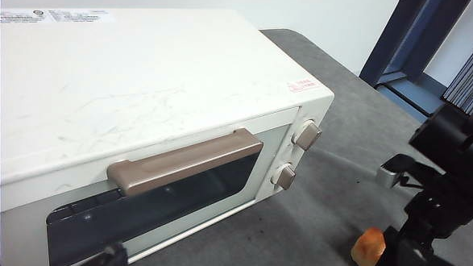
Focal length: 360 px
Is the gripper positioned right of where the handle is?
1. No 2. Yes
2
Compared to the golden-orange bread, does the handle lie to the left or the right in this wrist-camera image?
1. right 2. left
2
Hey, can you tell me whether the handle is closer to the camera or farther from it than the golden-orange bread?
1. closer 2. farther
1
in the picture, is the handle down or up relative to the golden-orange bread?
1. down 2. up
2
